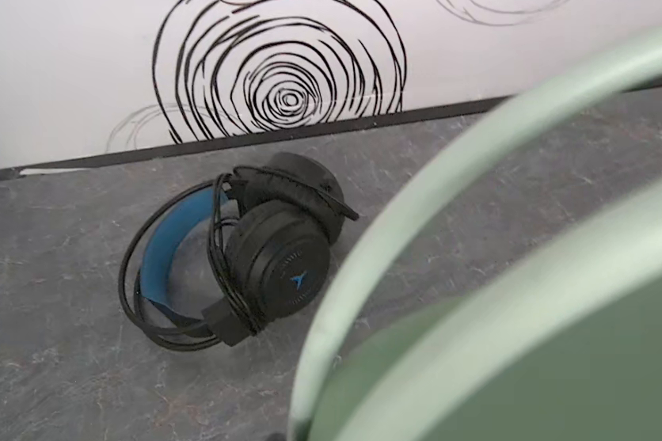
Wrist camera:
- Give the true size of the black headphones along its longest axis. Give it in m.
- 0.244 m
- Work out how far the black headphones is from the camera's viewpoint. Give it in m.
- 0.450 m
